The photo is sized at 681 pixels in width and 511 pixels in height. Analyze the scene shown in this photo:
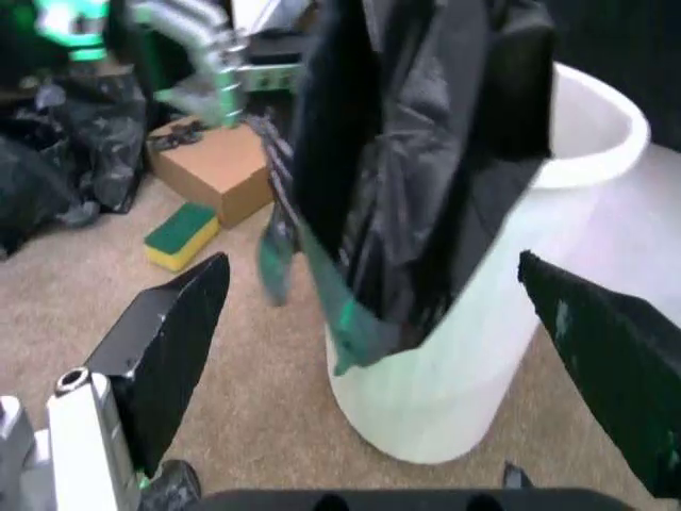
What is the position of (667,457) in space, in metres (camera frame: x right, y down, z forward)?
(0.068, 0.031, 0.070)

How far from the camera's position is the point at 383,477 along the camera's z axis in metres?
0.350

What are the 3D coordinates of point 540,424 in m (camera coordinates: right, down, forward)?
(0.234, 0.143, 0.390)

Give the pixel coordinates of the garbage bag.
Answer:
(415,160)

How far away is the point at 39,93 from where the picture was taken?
61.7 centimetres

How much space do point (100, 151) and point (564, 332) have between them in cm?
76.7

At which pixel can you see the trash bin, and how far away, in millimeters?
[500, 319], 245 millimeters

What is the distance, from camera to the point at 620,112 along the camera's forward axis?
249 millimetres

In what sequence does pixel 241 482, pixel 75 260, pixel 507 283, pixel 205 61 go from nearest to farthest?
pixel 205 61, pixel 507 283, pixel 241 482, pixel 75 260

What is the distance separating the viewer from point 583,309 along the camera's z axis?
0.304 feet

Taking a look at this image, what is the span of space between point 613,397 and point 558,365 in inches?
17.11

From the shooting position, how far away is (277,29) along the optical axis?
7.95 inches

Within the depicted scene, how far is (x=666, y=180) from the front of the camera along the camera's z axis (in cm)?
38.0

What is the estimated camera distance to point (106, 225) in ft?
2.009

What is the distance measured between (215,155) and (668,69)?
65.5 cm

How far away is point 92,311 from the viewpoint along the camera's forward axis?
483 mm

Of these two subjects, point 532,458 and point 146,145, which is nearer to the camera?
point 532,458

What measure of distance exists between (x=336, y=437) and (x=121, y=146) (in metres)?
0.602
